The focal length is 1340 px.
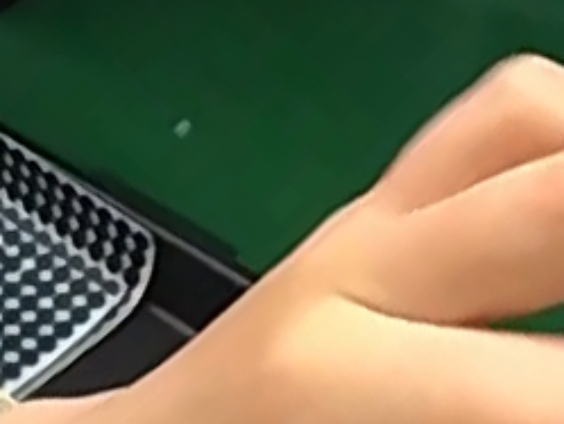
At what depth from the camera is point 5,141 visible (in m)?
0.649

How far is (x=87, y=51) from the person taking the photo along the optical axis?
80.0 cm

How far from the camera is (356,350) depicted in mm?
188

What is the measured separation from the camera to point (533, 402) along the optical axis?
0.177m

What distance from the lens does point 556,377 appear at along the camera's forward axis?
6.96 inches

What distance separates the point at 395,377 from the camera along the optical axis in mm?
184

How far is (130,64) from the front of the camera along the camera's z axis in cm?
79.3
